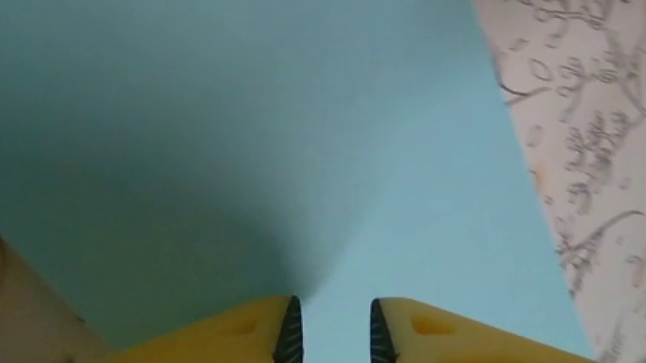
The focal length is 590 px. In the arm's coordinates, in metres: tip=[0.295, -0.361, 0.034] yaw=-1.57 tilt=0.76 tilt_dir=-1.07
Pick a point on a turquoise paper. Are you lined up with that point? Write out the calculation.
Turquoise paper: at (233, 101)
Going straight down, the gripper lands at: (278, 290)
Error right in the image ≈ -0.009 m
Error up in the image ≈ 0.035 m
Image right, in the arm's axes = (cos(yaw), sin(yaw)) = (cos(-1.57), sin(-1.57)) = (0.001, -1.000)
Image up, in the arm's axes = (-sin(yaw), cos(yaw)) = (1.000, 0.001)
Move = error right × image right + error up × image up = -0.009 × (0.001, -1.000) + 0.035 × (1.000, 0.001) = (0.035, 0.009) m
New position = tip + move = (0.295, -0.361) + (0.035, 0.009) = (0.330, -0.352) m
Distance to move = √(0.035² + 0.009²) = 0.036 m
Lined up (within 0.02 m)? 0.036 ≥ 0.02, so no
